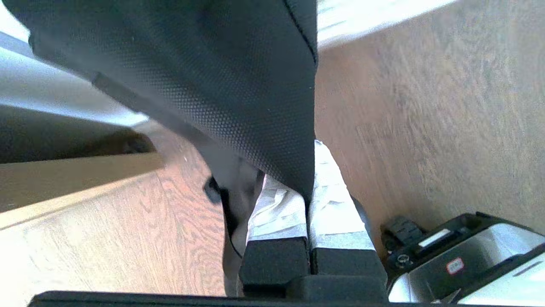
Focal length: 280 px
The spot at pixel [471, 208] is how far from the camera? 79.7 centimetres
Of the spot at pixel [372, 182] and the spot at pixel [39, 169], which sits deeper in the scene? the spot at pixel [372, 182]
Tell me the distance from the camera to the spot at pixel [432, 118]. 77.8 centimetres
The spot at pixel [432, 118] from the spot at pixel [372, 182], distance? 25.1 centimetres
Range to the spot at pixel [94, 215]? 69.3 centimetres
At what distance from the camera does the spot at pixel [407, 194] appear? 77.7 centimetres
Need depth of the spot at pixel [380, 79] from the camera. 75.9 centimetres
